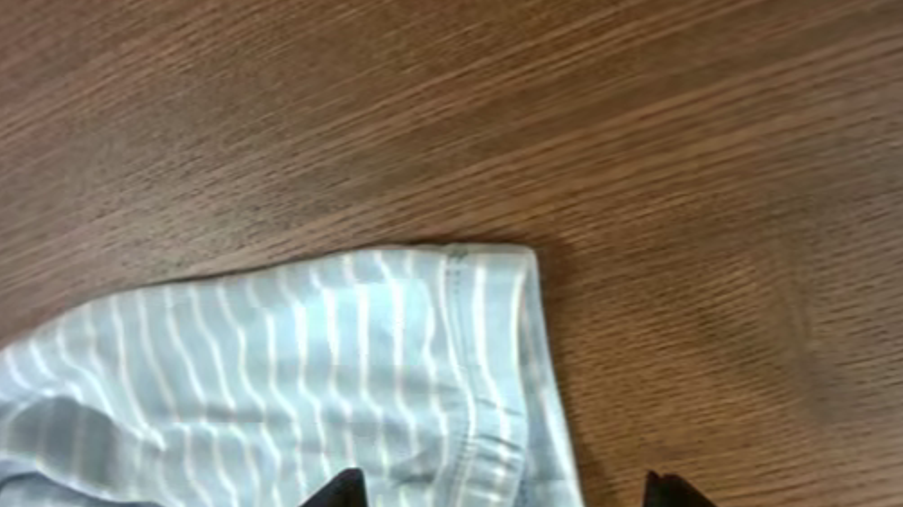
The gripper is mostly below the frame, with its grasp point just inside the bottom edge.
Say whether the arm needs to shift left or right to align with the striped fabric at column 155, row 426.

left

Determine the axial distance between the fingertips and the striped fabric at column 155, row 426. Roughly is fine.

about 3 in

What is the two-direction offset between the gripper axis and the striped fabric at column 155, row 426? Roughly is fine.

left: 5 in; down: 2 in

